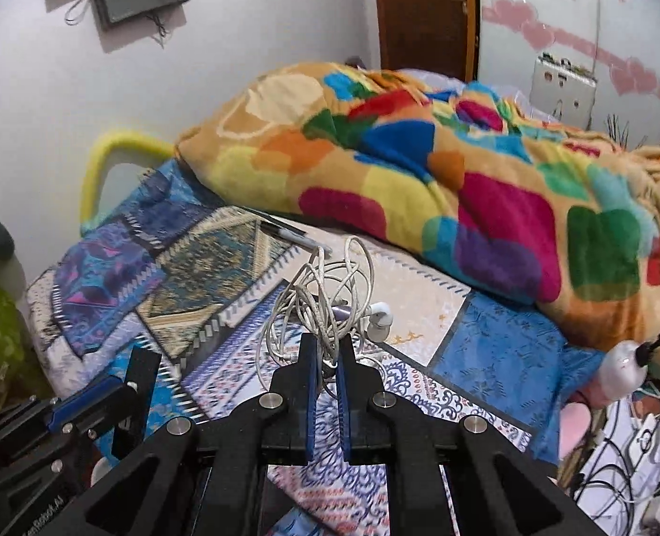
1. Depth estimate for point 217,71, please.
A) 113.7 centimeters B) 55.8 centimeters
A) 113.7 centimeters
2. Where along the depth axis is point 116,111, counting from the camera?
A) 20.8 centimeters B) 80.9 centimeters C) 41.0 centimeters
B) 80.9 centimeters
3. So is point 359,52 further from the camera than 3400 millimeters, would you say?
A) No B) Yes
A) No
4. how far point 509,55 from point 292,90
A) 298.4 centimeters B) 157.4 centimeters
B) 157.4 centimeters
